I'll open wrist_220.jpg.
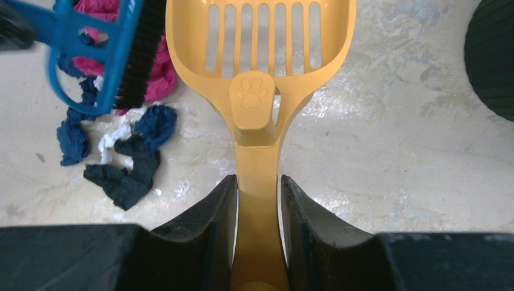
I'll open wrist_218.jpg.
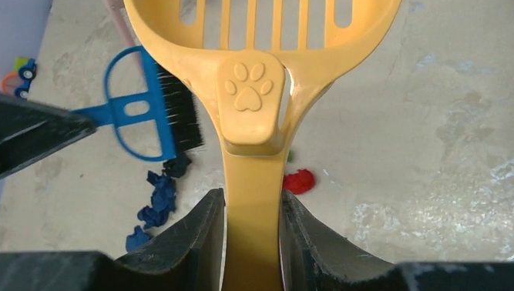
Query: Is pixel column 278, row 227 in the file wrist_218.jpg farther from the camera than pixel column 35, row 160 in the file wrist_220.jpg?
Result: no
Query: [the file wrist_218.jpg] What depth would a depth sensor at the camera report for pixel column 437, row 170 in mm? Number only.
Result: 332
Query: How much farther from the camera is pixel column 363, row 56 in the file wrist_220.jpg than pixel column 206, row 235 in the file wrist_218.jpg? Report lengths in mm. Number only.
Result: 219
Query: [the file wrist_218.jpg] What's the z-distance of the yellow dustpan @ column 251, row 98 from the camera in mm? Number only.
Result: 97
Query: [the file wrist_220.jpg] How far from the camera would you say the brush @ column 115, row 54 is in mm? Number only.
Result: 183
